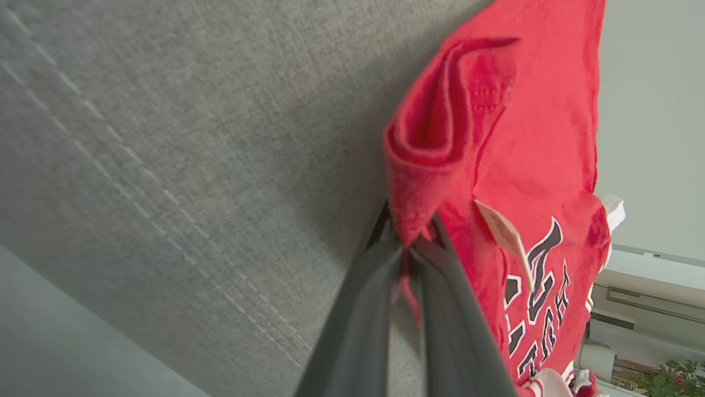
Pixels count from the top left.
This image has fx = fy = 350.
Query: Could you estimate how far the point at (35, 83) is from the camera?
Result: In this image, the depth of the point at (35, 83) is roughly 67mm.
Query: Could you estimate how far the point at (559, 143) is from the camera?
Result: In this image, the depth of the point at (559, 143) is roughly 189mm.
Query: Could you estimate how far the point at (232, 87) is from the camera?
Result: In this image, the depth of the point at (232, 87) is roughly 84mm.
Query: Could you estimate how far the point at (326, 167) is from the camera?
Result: In this image, the depth of the point at (326, 167) is roughly 105mm.
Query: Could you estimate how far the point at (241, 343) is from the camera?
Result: In this image, the depth of the point at (241, 343) is roughly 118mm.
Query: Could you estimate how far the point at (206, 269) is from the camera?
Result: In this image, the depth of the point at (206, 269) is roughly 101mm.
